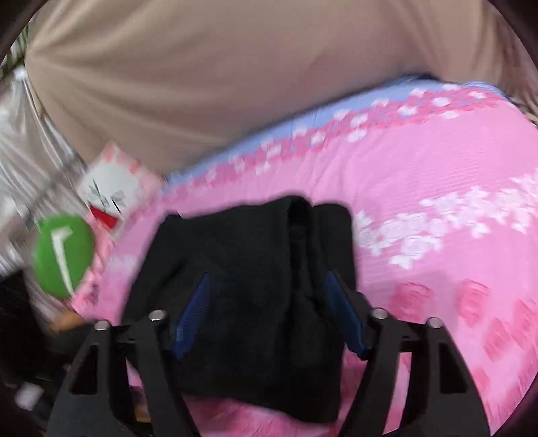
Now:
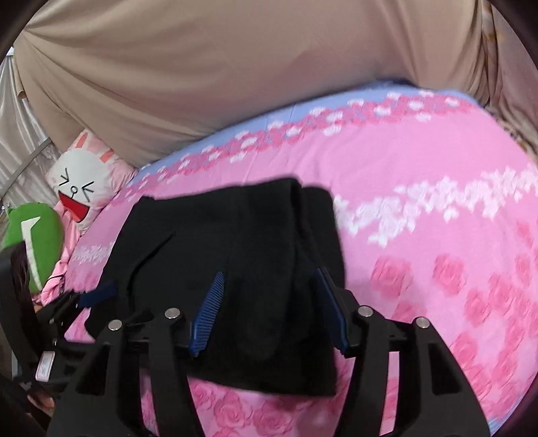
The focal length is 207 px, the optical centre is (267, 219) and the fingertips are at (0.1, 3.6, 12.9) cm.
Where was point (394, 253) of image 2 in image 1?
[418, 277]
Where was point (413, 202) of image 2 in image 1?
[440, 217]
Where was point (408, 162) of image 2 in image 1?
[435, 171]
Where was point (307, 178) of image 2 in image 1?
[331, 192]
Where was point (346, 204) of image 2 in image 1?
[370, 222]
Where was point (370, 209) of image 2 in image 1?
[395, 226]
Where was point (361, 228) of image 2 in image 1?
[385, 249]
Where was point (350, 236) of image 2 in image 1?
[373, 258]
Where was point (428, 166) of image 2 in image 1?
[455, 174]
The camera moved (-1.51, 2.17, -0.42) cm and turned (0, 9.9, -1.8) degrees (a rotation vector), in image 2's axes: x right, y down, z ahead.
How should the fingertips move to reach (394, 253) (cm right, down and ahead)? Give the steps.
In image 1: (418, 277)
Lens distortion: too large to triangulate
Depth by eye ≈ 15.9 cm
Right of the camera ≈ 11.4 cm
Down from the camera ≈ 3.1 cm
Offset = (right, down, depth) − fingertips = (11.4, 3.1, 15.9) − (0.1, 3.6, 12.9) = (11.3, -0.5, 3.0) cm
Between the fingers? no
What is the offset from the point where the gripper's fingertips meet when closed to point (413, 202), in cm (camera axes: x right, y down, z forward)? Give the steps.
In image 1: (440, 217)
Lens distortion: too large to triangulate
Depth by eye ≈ 18.1 cm
Right of the camera ≈ 15.7 cm
Down from the camera ≈ -1.8 cm
Offset = (right, down, depth) − fingertips = (15.7, -1.8, 18.1) − (0.1, 3.6, 12.9) = (15.6, -5.4, 5.2) cm
Between the fingers? no
